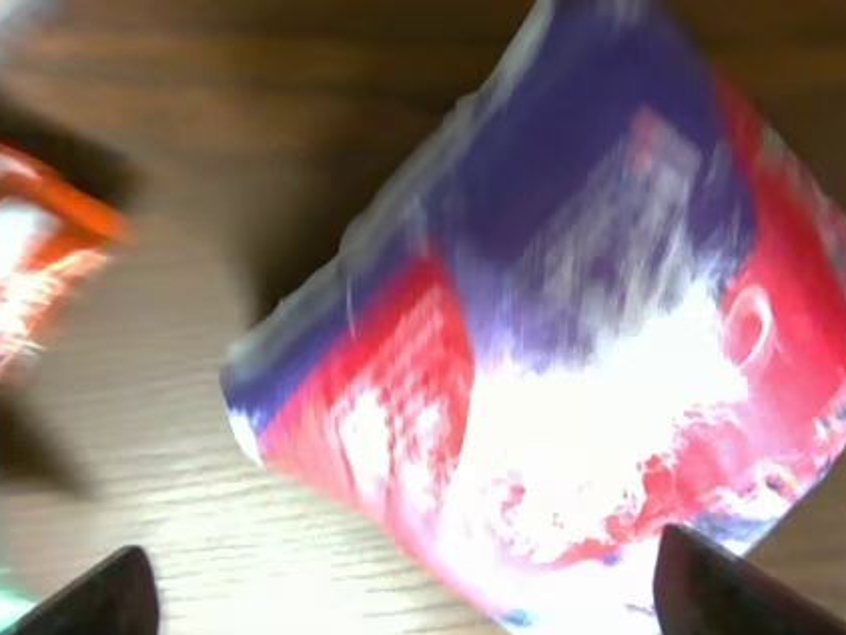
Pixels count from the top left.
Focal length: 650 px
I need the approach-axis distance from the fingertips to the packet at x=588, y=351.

Ignoring sideways offset, the packet at x=588, y=351 is ahead of the fingertips along the gripper's axis by 46 millimetres.

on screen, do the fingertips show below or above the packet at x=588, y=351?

The fingertips appear below the packet at x=588, y=351 in the image.

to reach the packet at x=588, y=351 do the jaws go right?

yes

